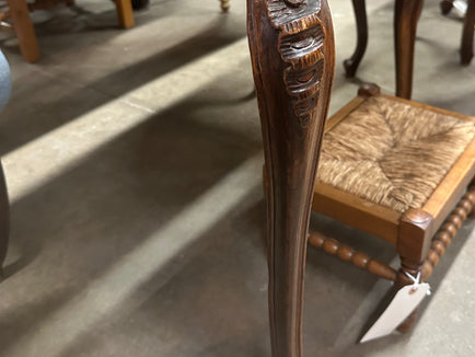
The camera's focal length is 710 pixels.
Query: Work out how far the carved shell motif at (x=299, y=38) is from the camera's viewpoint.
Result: 62.5 cm
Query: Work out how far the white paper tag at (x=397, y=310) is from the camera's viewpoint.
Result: 98.6 cm
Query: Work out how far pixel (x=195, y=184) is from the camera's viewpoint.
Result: 137.1 cm
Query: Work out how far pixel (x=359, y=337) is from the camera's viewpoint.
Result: 103.6 cm
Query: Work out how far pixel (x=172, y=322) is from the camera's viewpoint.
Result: 106.8 cm
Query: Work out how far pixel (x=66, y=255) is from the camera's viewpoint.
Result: 119.3 cm
